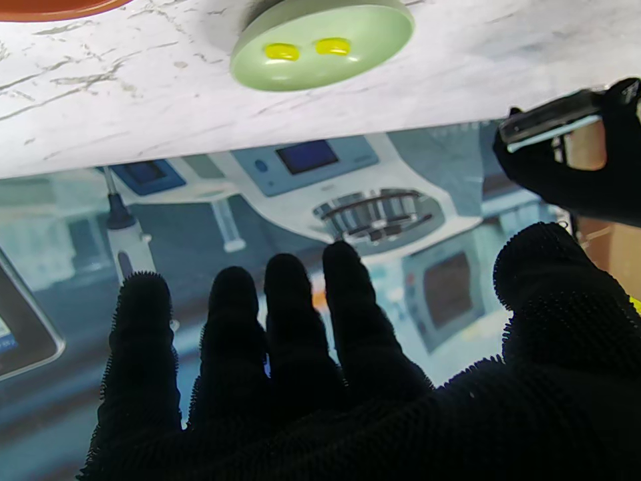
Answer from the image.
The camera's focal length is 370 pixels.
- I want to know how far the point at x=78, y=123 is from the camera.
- ~26.8 cm.
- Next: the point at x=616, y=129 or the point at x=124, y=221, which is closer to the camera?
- The point at x=616, y=129.
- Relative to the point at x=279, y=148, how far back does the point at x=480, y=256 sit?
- ~24.5 cm.
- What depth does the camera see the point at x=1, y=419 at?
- ~47.3 cm.
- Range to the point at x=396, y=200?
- ~87.4 cm.
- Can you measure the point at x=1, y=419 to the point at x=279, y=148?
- ~60.1 cm.
